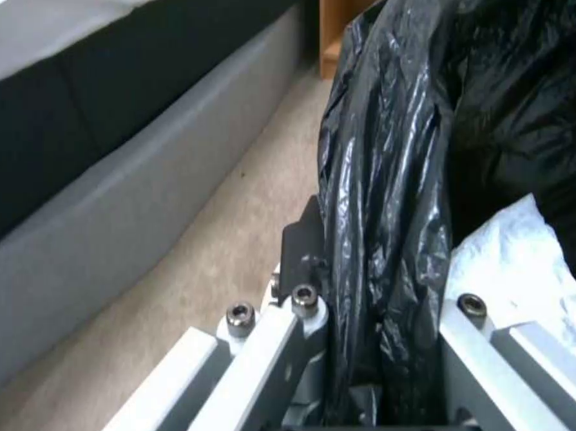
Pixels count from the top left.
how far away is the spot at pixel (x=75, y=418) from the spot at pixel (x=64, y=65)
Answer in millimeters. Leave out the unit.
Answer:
350
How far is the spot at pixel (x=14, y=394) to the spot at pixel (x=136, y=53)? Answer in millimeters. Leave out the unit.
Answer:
415
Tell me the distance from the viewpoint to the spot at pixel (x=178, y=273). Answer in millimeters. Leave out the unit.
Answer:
573
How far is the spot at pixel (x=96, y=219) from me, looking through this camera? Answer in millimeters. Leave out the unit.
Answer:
462
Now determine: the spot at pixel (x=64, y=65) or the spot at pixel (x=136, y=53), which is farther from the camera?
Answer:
spot at pixel (x=136, y=53)
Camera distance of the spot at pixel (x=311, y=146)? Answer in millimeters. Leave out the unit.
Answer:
802
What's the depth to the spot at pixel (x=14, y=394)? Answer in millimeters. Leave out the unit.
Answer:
449
